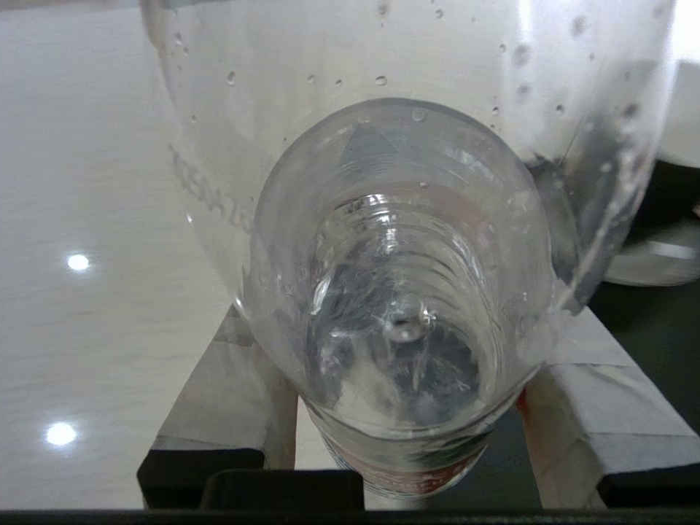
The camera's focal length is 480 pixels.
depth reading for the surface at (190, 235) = 37.0 centimetres.
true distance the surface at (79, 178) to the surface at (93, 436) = 23.3 centimetres.
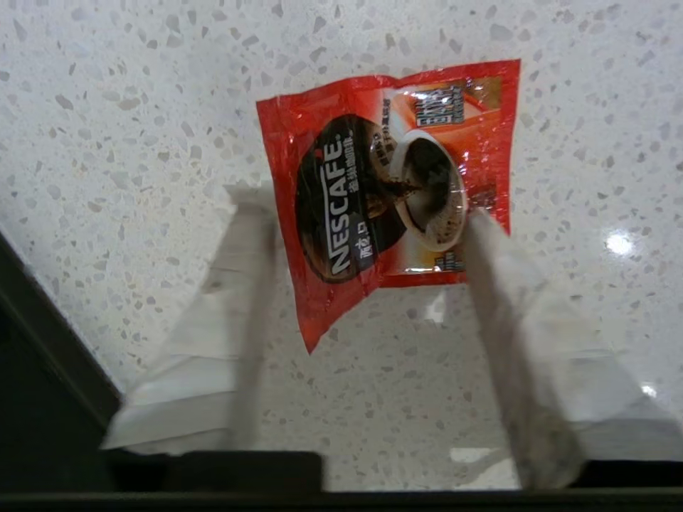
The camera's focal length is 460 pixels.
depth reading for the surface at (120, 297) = 13.7 centimetres.
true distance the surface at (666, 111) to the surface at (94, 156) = 14.6 centimetres.
